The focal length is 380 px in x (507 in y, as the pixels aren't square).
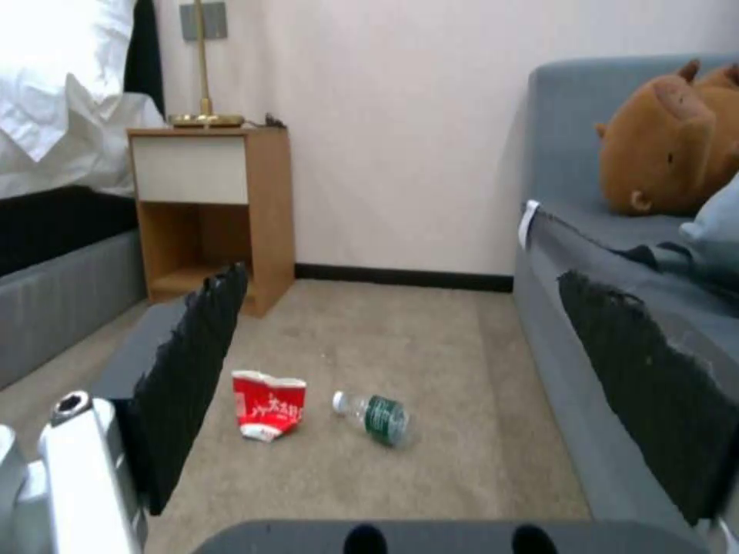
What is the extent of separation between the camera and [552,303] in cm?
75.0

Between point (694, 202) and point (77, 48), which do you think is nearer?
point (694, 202)

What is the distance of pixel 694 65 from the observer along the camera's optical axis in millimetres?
789

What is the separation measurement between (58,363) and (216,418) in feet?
1.64

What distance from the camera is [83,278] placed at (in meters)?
1.04

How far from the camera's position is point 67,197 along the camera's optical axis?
1015 millimetres

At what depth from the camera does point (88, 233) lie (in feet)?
3.55

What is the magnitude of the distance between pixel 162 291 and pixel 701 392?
4.461ft

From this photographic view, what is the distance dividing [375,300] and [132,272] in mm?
801

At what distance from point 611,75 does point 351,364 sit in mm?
937

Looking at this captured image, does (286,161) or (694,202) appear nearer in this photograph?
(694,202)

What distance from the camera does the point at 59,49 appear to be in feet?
3.58

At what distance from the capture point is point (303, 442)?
0.72 m

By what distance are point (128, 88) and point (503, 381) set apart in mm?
1416

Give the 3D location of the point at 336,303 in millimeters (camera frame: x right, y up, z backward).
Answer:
(-112, -63, -1262)

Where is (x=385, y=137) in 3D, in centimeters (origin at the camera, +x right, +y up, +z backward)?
(5.4, 37.5, -131.7)

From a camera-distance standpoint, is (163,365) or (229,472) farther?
(229,472)

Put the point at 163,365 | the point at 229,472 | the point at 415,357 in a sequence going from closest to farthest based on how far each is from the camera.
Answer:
1. the point at 163,365
2. the point at 229,472
3. the point at 415,357

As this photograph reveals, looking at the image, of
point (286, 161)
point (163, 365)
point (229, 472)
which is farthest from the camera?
point (286, 161)

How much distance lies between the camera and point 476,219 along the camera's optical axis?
4.307ft

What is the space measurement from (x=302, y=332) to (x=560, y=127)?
0.88 metres

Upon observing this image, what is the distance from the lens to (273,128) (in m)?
1.26

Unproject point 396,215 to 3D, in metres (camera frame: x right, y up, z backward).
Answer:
(0.098, 0.172, -1.360)
